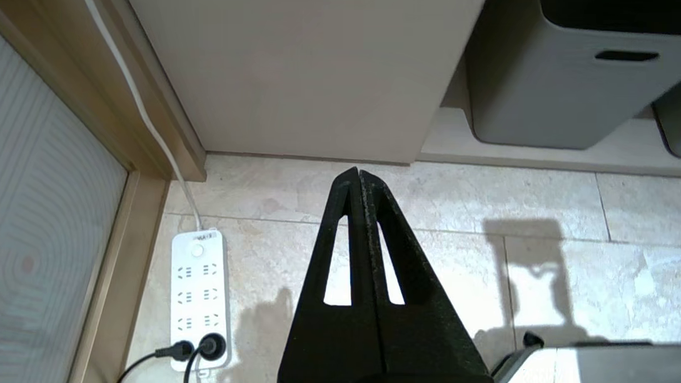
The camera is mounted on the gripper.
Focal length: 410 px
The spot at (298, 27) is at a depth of 49.2 cm.
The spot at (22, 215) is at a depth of 42.9 cm.
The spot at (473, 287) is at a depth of 70.5 cm.
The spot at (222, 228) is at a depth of 72.9 cm.
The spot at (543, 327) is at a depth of 68.5 cm.
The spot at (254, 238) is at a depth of 72.5 cm.
